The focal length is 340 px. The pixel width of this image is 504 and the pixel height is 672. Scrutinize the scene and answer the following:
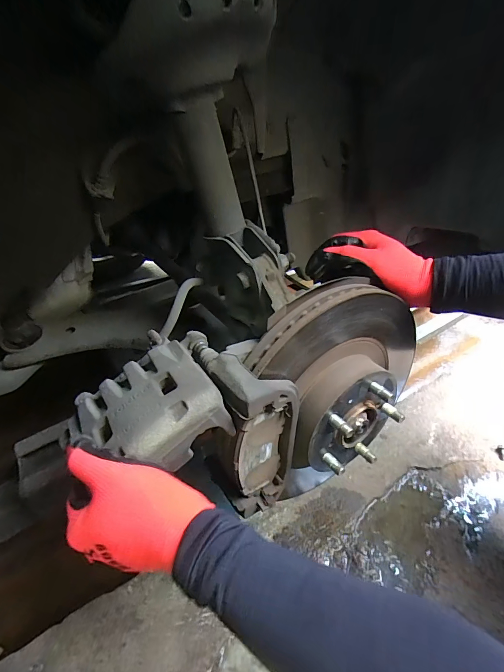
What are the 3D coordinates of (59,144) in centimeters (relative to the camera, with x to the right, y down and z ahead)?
(-22.9, -22.8, 40.9)

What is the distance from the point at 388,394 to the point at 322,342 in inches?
3.56

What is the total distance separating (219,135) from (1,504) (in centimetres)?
74.0

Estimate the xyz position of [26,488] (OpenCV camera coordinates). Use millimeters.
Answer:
(-389, 263, 594)

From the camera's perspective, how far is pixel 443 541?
59.7 centimetres

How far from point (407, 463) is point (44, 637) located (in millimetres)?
700

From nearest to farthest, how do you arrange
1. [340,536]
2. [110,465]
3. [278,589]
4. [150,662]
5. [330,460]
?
[278,589] → [110,465] → [330,460] → [150,662] → [340,536]

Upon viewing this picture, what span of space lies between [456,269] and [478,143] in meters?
0.317

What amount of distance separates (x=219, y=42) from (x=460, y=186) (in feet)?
1.760

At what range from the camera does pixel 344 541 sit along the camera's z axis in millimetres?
606

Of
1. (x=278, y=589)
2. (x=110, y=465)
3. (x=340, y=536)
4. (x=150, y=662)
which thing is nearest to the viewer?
(x=278, y=589)

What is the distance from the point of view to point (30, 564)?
2.393 feet

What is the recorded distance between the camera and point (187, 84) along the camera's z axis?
30.8cm

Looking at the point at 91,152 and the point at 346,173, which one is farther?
the point at 346,173

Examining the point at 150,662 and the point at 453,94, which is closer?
the point at 453,94

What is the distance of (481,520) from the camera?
61.4 centimetres

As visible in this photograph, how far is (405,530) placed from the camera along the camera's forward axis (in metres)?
0.618

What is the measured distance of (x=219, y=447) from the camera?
15.24 inches

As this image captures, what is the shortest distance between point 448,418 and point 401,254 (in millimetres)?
564

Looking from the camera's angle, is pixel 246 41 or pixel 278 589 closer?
pixel 278 589

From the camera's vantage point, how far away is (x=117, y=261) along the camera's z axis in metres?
1.331

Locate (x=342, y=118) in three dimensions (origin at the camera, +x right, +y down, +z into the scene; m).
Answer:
(0.148, -0.356, 0.563)

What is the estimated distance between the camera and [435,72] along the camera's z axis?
44.5 cm
